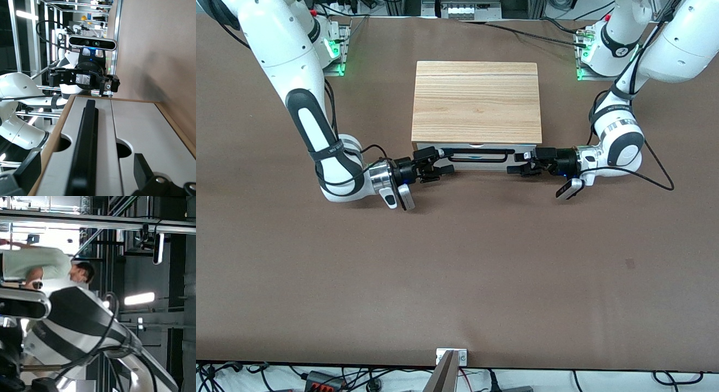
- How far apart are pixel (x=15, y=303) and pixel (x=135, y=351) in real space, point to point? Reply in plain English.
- It comes to 11.0 in.
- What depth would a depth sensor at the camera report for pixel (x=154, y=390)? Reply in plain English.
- I'd estimate 24.9 in.
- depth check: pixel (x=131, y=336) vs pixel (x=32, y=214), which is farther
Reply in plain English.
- Pixel (x=32, y=214).
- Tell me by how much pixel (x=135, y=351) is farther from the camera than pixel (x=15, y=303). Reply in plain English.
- Depth difference is 8.7 in.
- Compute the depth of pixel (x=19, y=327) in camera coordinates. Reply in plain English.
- Approximately 17.3 in.
